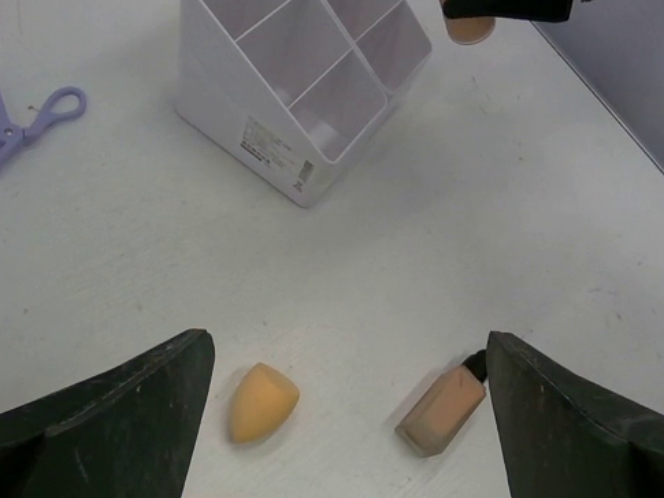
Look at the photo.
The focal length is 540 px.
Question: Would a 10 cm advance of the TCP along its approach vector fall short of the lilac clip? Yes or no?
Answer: Yes

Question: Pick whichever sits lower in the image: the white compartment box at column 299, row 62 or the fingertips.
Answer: In the image, the fingertips appear lower than the white compartment box at column 299, row 62.

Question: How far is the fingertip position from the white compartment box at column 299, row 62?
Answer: It measures 37.4 cm.

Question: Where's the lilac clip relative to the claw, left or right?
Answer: Confirmed: left.

